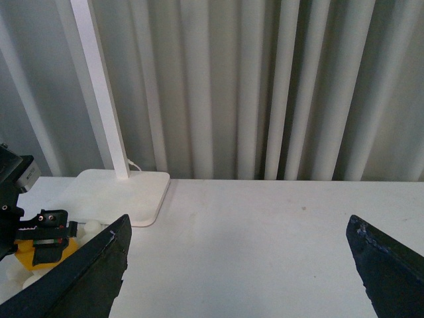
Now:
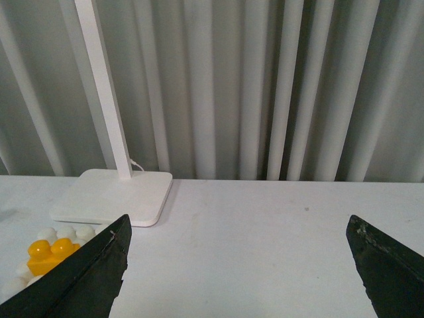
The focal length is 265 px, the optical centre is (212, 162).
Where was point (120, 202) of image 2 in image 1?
[118, 202]
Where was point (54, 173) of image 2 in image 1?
[52, 174]
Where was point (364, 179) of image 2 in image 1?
[361, 179]
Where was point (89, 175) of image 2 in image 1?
[87, 176]
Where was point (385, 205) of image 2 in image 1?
[382, 204]
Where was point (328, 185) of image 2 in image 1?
[325, 184]
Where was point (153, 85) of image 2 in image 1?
[150, 85]
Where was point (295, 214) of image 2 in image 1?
[293, 213]
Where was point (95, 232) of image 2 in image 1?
[92, 232]
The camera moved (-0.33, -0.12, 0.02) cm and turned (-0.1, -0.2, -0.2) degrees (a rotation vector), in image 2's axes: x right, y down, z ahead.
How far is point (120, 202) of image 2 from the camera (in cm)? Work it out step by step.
In image 1: (118, 202)
Lens distortion: small
Corrected for the turn = (118, 202) rotated by (0.1, 0.2, 0.2) degrees = (119, 201)
Shift in x = 119 - 120 = -1 px, too small to triangulate
Depth by eye ~ 51.5 cm
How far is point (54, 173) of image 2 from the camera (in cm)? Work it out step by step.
In image 1: (52, 174)
Lens distortion: small
Corrected for the turn = (52, 174) rotated by (0.1, 0.2, 0.2) degrees = (53, 173)
Shift in x = 53 - 54 = -1 px, too small to triangulate
Depth by eye ~ 70.3 cm
